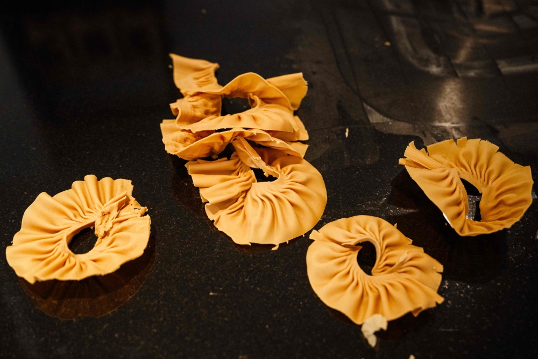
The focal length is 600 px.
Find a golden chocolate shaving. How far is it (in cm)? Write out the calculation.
Location: (245, 85)
Endpoints: (171, 103), (298, 105)
Size in the image = sqrt((298 - 171)^2 + (105 - 103)^2) = 127 px
Physical size: about 6.5 cm
Distance = focal length * physical size / size in the image = 600 * 6.5 / 127 = 30.7 cm
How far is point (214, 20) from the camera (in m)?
0.413
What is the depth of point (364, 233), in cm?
26.3
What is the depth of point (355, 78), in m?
0.360
